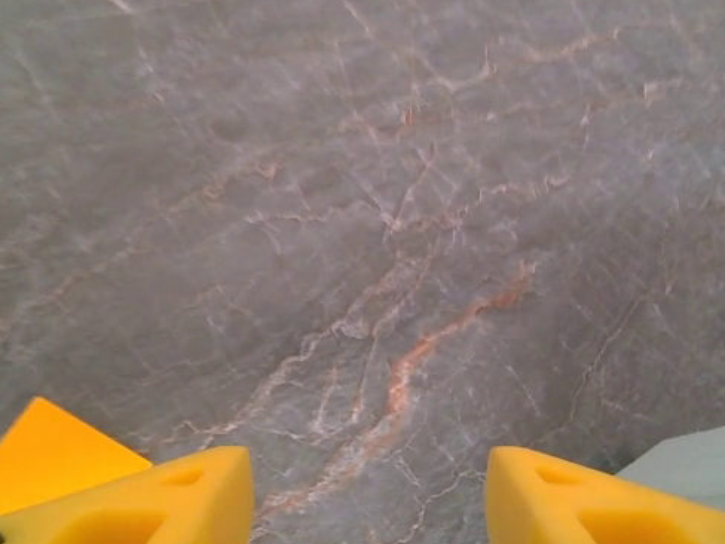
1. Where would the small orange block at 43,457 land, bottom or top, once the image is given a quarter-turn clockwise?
top
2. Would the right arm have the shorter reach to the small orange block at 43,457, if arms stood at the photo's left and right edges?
no
